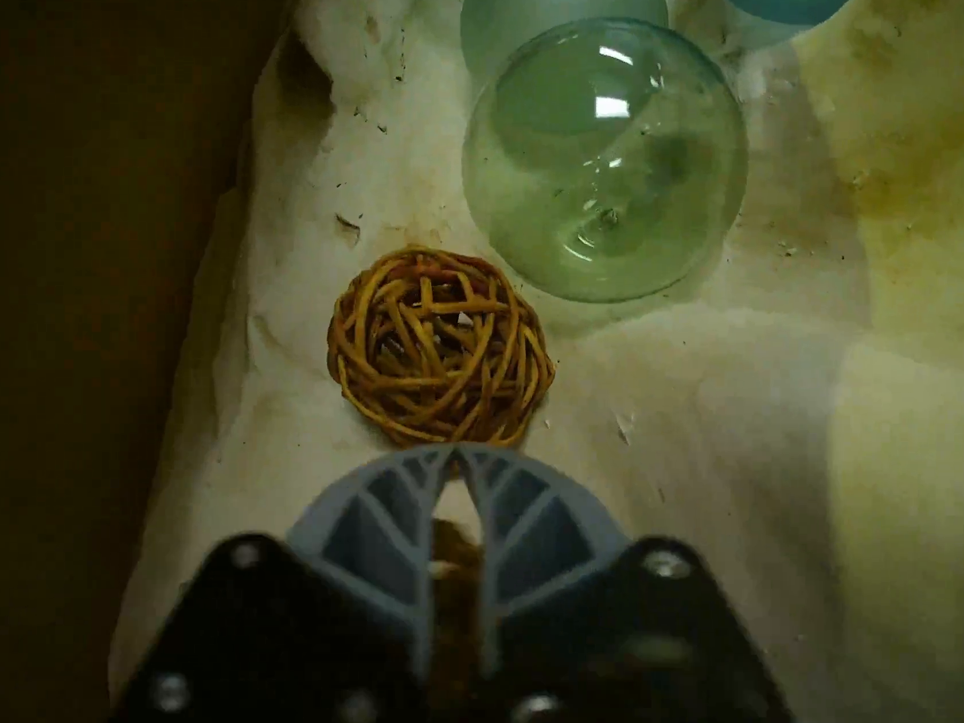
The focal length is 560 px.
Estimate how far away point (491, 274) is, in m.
0.19
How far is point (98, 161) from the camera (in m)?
0.27
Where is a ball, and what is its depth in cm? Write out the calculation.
Pixel: (604, 143)
Endpoints: (485, 232), (727, 86)
Size in pixels = √((727 - 485)² + (232 - 86)²) = 283 px
True size ≈ 10.0 cm
Distance = focal length × true size / size in pixels = 560 × 10.0 / 283 = 19.8 cm
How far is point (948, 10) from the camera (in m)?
0.13
